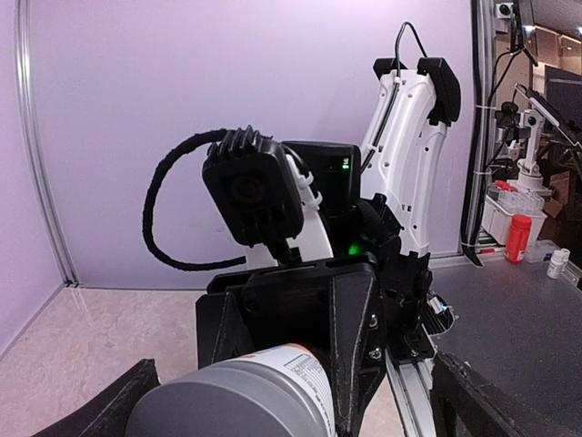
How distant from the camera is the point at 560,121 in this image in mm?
455

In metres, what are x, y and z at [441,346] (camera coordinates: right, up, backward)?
(0.239, -0.203, -0.449)

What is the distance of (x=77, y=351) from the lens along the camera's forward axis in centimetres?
45.5

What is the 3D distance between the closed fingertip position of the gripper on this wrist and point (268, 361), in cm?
1.1

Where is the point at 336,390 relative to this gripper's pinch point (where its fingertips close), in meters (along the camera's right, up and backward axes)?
(0.015, -0.013, -0.013)

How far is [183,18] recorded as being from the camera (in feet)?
1.692

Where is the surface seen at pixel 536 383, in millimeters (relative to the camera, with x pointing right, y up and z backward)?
(363, -245, -336)

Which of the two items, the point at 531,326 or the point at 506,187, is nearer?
the point at 531,326

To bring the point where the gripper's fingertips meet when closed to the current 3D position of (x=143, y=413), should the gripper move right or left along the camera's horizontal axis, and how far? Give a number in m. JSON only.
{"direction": "left", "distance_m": 0.040}

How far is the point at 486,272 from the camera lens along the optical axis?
0.622 meters

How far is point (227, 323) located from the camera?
0.150 meters

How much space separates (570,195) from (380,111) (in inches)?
116.65

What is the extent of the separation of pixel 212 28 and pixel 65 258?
0.662 m

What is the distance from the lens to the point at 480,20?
499mm

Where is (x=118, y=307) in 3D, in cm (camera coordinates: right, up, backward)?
(-36.1, -18.3, -58.6)

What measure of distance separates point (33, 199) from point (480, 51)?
1061 mm

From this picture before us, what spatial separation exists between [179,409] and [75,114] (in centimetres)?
73.6

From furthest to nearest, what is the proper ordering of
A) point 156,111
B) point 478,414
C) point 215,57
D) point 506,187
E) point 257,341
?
point 506,187, point 156,111, point 215,57, point 257,341, point 478,414

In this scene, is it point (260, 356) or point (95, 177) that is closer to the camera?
point (260, 356)

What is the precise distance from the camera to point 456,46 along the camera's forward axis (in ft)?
1.775

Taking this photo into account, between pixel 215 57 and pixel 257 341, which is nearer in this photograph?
pixel 257 341

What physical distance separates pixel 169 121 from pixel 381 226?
0.503 meters

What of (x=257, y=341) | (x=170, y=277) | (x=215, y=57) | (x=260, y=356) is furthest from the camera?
(x=170, y=277)

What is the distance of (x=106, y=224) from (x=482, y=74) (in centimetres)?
90.3

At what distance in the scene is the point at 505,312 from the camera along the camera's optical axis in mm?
494

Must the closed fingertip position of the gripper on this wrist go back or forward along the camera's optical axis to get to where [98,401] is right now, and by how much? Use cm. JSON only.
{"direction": "back", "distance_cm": 3.0}

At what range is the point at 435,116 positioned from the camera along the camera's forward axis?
375 millimetres
